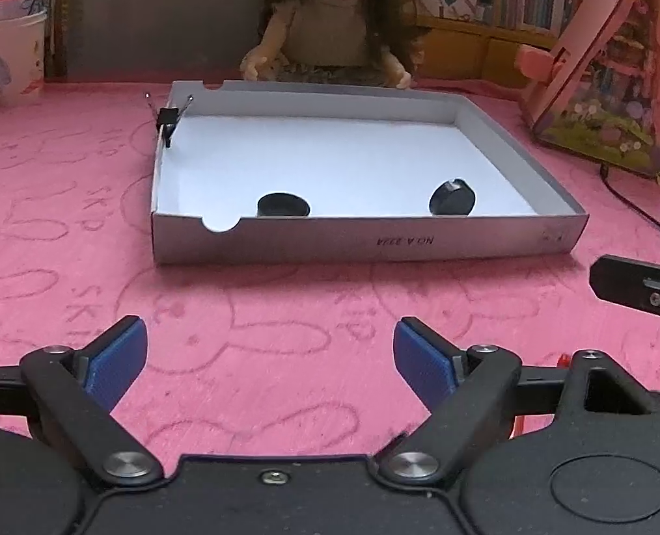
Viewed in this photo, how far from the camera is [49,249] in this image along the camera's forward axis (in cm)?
26.1

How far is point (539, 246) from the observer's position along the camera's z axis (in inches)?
12.98

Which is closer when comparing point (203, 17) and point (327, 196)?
point (327, 196)

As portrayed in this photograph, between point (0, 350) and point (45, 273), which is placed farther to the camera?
point (45, 273)

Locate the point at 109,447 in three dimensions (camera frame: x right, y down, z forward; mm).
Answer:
(-32, 28, 64)

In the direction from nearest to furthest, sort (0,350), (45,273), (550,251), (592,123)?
(0,350)
(45,273)
(550,251)
(592,123)

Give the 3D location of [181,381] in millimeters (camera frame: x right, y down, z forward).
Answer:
(-67, 54, 213)

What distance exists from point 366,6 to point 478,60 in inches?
8.83

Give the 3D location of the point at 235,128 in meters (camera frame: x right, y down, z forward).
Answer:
(-0.084, -0.125, 0.418)

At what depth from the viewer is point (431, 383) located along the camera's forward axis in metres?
0.119

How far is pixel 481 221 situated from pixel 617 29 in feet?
1.063

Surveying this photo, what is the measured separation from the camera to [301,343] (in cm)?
24.4

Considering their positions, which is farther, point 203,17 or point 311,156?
point 203,17

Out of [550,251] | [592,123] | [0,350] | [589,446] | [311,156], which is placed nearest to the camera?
[589,446]

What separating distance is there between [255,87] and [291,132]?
0.199ft

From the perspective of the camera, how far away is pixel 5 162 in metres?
0.328

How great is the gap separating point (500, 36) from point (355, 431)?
603mm

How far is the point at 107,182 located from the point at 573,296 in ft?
1.124

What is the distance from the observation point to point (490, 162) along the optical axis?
44.3cm

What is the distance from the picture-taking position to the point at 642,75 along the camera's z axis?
0.440 meters

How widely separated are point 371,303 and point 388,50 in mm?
346

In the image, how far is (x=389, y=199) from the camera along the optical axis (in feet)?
1.194

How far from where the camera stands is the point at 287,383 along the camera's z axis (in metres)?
0.223
